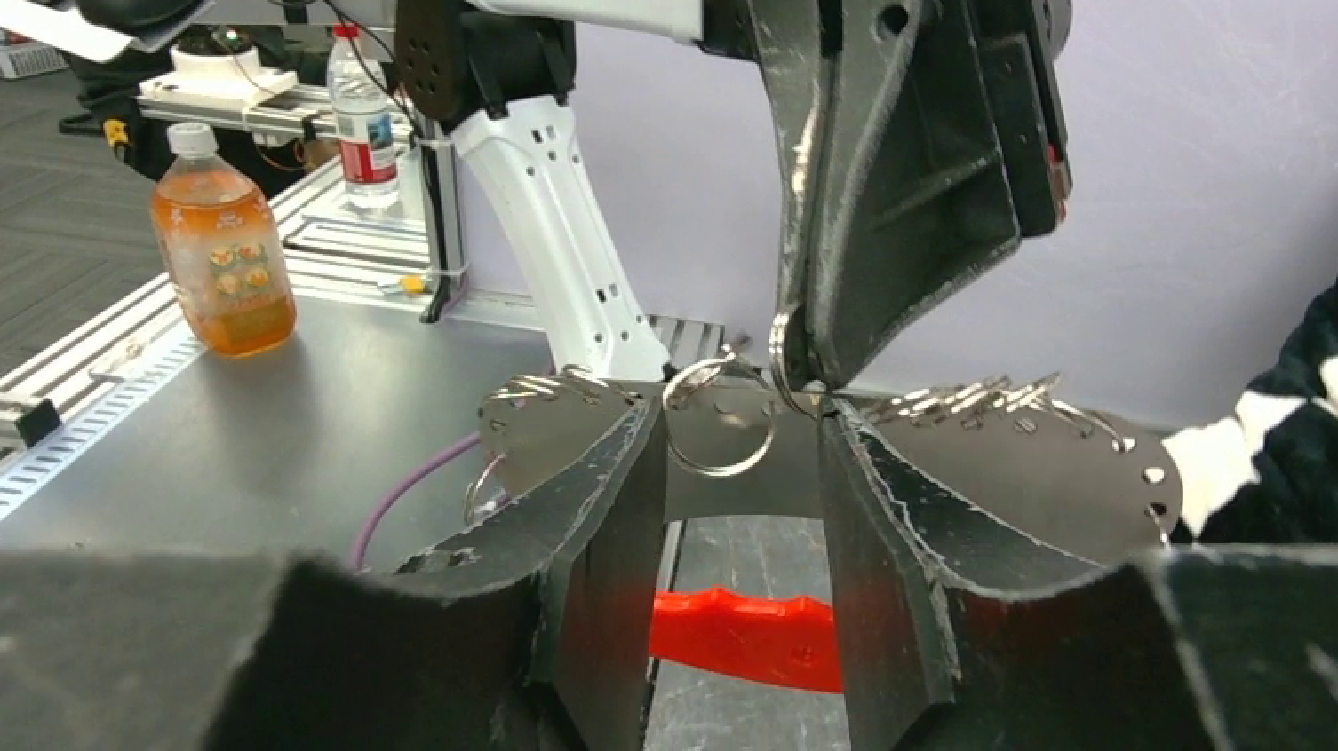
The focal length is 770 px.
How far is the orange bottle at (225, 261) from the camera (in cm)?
65.8
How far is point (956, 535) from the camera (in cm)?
8.3
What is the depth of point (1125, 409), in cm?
86.3
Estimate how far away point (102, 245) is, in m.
2.181
